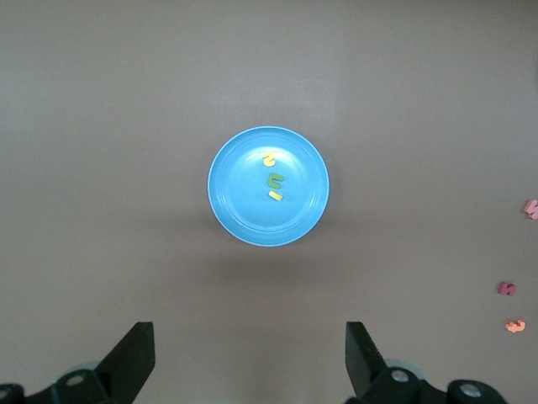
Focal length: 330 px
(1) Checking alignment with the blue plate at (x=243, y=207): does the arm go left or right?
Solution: Confirmed: left.
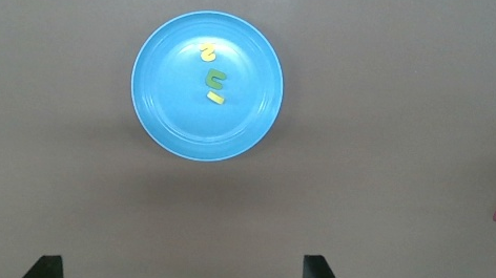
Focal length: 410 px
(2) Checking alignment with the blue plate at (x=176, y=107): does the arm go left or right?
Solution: Confirmed: left.
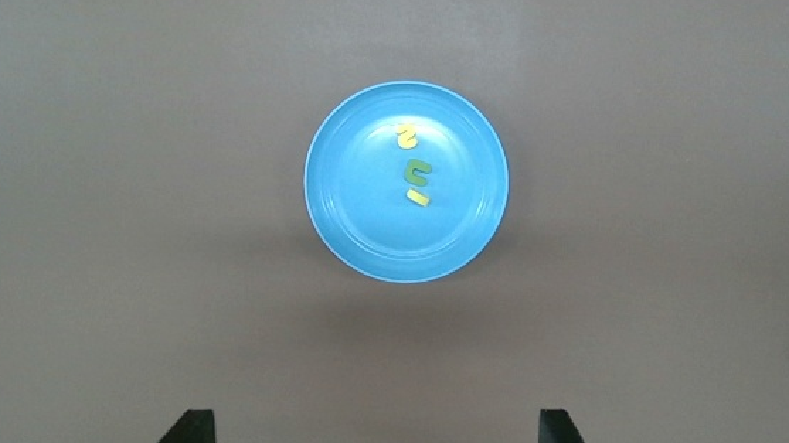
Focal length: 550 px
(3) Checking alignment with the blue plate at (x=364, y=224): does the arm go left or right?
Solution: Confirmed: left.
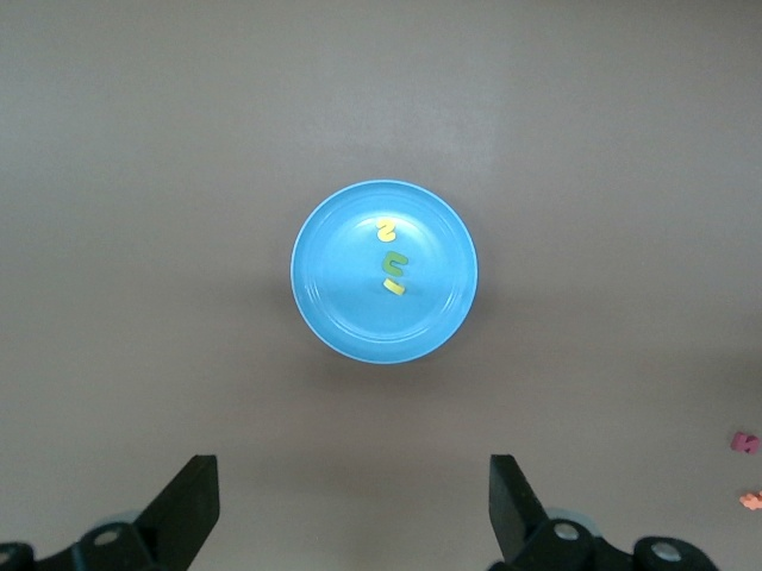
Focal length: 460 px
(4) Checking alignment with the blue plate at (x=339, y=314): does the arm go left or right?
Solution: Confirmed: left.
